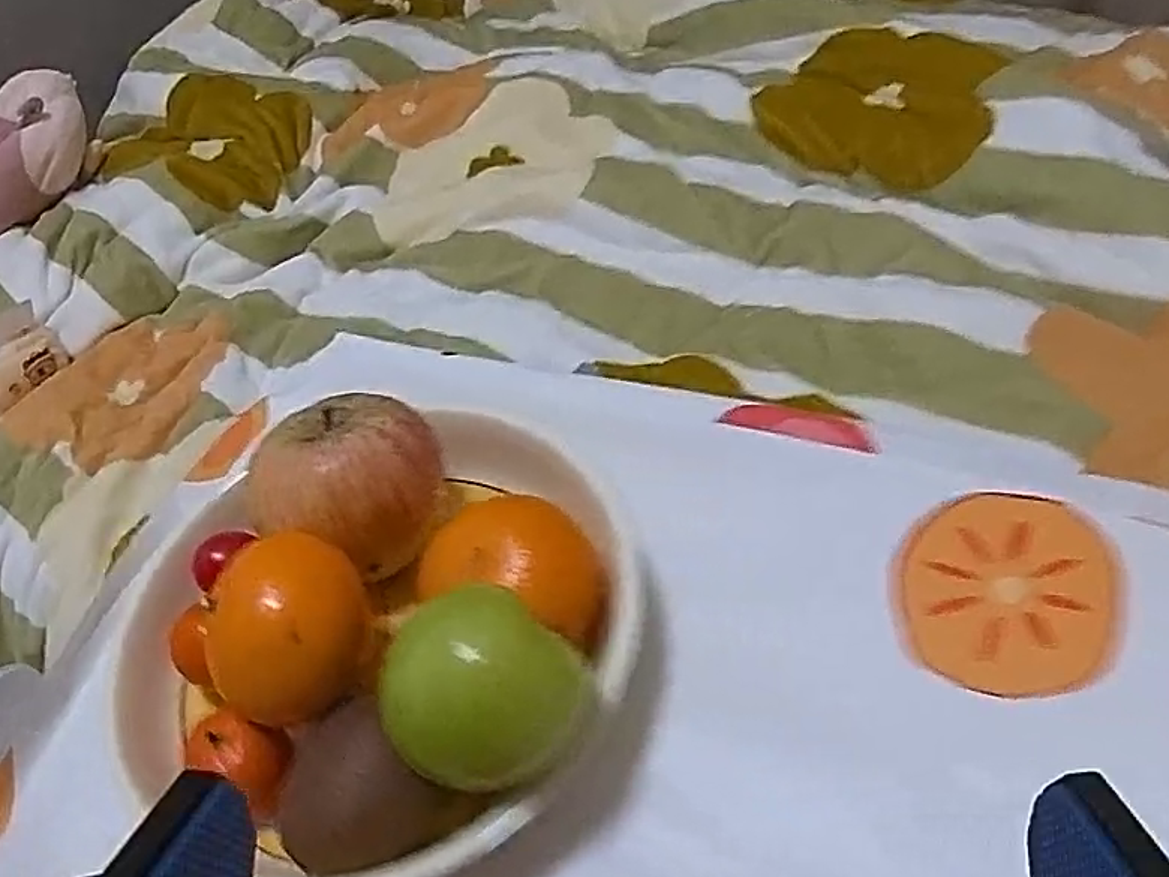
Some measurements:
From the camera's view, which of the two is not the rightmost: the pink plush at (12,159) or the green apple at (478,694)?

the pink plush

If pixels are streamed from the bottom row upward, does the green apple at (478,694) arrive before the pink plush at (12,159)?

yes

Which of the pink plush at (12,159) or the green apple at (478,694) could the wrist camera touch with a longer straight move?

the pink plush

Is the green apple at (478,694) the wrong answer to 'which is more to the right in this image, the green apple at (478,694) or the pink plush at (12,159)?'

no

